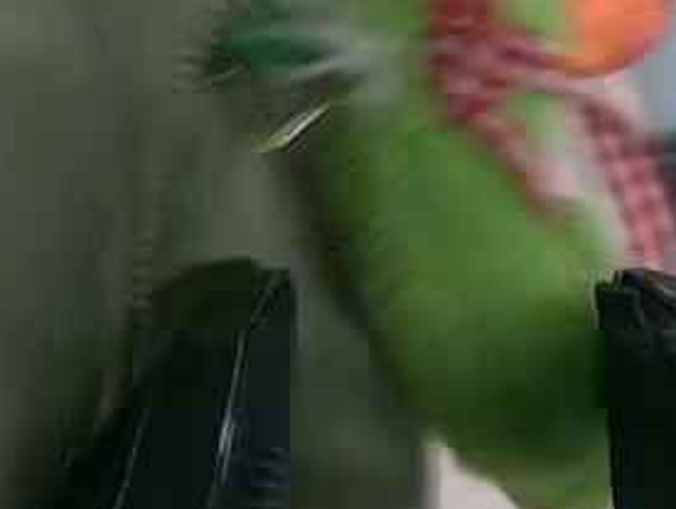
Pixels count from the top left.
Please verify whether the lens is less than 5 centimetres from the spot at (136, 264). No
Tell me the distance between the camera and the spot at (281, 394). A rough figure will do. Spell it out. Nine centimetres
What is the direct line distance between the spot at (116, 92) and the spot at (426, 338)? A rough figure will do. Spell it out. Four centimetres
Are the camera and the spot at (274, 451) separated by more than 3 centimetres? Yes
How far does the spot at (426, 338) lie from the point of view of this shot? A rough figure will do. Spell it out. Ten centimetres
